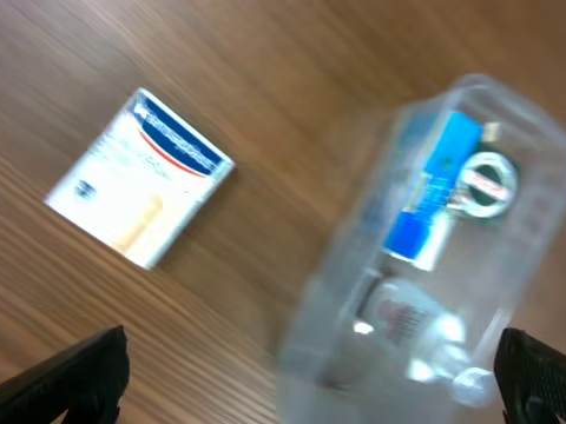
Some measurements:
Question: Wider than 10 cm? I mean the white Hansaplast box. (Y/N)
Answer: N

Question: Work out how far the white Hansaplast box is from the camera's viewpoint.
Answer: 27.8 cm

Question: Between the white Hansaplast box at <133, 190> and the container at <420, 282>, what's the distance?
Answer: 28.3 cm

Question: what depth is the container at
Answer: 39.6 cm

